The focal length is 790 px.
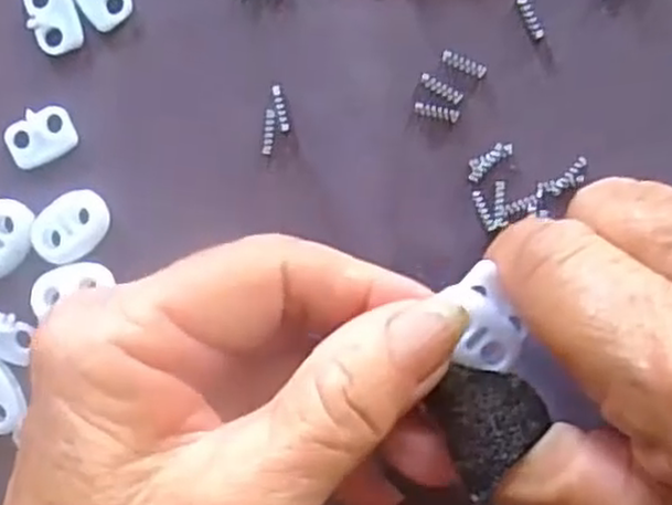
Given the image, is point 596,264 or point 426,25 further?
point 426,25

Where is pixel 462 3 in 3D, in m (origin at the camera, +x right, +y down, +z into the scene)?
(0.033, -0.063, 0.204)

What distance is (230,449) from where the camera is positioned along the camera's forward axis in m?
0.143

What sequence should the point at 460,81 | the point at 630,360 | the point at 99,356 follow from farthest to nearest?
the point at 460,81
the point at 99,356
the point at 630,360

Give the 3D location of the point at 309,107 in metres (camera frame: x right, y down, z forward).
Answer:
(-0.007, -0.037, 0.208)

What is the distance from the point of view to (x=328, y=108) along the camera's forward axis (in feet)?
0.682

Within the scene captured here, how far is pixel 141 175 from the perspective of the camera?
0.217m

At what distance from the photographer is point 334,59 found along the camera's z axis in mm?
207

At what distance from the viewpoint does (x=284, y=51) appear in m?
0.208

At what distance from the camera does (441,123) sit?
0.676 feet

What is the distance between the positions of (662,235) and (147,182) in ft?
0.445

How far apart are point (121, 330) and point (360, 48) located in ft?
0.331

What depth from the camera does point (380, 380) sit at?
0.474 feet

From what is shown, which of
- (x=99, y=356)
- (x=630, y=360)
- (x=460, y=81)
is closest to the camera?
(x=630, y=360)

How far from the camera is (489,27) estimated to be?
0.203 m

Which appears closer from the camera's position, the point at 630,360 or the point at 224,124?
the point at 630,360

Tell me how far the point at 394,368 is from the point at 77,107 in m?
0.123

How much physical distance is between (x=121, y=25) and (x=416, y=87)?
0.079 meters

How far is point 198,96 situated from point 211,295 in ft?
0.255

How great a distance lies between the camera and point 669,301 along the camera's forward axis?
127 millimetres

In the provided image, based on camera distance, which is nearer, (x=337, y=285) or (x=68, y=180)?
(x=337, y=285)

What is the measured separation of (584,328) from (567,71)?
0.091 m

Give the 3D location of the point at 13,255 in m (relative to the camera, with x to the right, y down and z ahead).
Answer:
(-0.086, 0.001, 0.217)
